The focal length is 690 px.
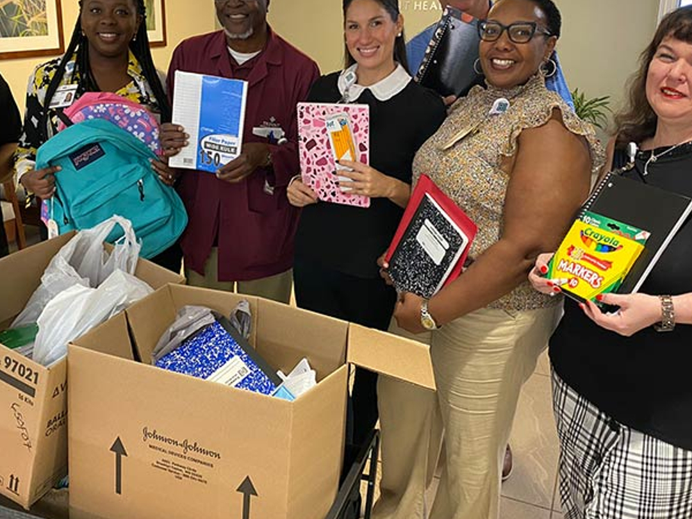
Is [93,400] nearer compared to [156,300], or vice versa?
[93,400]

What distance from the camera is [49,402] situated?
1003mm

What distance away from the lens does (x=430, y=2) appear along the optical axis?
554 centimetres

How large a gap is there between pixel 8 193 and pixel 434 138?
10.9 feet

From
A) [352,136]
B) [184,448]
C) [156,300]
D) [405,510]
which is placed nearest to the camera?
[184,448]

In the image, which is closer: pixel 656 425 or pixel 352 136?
pixel 656 425

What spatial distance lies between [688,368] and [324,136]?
0.91m

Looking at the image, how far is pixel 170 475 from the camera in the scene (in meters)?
1.01

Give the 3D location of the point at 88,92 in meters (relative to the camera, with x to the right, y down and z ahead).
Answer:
(-0.72, -0.47, 1.88)

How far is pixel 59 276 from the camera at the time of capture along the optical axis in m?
1.32

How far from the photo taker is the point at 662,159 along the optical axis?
1310 mm

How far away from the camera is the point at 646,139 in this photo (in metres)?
1.40

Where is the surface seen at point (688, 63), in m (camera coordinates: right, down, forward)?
(0.60, -0.35, 1.25)

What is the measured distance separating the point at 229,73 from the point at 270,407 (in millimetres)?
1312

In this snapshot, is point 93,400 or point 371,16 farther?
point 371,16

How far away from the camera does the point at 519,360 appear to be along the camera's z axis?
1630 mm

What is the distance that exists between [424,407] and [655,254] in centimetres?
87

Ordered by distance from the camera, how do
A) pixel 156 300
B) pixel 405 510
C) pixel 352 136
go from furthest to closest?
pixel 405 510
pixel 352 136
pixel 156 300

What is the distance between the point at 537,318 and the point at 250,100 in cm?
100

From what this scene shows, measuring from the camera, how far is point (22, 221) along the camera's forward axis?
4376 mm

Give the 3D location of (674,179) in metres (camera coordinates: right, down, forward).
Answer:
(0.59, -0.14, 1.27)

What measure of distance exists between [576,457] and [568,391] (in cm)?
15

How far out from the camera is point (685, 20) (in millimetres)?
1254
